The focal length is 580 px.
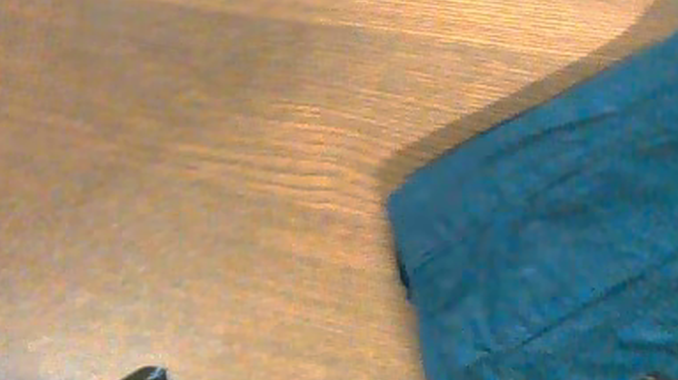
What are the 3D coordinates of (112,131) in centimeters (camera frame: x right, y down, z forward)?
(-13.2, -3.4, 35.3)

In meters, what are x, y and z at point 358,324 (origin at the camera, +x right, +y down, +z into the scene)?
(0.011, 0.069, 0.296)

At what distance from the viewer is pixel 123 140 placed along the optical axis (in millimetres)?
350

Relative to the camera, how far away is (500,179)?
10.86 inches

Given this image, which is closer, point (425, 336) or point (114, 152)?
point (425, 336)

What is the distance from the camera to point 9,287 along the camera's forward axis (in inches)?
13.54

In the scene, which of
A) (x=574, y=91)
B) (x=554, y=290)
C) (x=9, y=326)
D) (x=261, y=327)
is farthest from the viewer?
(x=9, y=326)

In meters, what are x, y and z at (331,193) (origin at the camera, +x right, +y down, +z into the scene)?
(-0.003, 0.002, 0.315)

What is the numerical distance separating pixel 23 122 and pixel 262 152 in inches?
6.06

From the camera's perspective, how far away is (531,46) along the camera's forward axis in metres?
0.31

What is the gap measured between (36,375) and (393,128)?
9.30 inches

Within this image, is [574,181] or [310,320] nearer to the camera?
[574,181]

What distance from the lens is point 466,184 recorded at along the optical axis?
0.28m

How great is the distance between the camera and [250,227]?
32.1 cm

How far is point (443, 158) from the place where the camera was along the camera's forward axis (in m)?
0.29

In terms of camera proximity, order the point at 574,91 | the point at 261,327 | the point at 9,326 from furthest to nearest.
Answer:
the point at 9,326
the point at 261,327
the point at 574,91

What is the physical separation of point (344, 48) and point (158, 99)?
4.49 inches

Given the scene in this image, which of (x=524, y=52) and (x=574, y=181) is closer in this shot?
(x=574, y=181)

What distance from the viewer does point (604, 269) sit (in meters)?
0.25

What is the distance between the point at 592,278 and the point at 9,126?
344 millimetres

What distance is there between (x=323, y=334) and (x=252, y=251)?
0.06m

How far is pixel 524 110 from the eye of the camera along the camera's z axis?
301 mm
